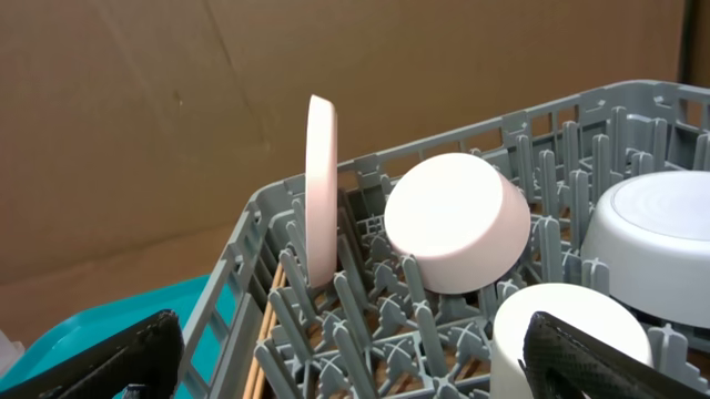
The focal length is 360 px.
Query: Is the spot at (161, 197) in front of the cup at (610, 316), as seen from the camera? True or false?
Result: False
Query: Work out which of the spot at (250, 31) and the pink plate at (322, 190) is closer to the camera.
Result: The pink plate at (322, 190)
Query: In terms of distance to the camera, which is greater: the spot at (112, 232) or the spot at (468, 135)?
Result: The spot at (112, 232)
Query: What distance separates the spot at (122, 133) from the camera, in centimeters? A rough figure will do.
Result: 59 centimeters
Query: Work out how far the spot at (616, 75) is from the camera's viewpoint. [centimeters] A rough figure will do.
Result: 55 centimeters
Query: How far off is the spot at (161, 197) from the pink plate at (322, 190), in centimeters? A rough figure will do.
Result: 49 centimeters
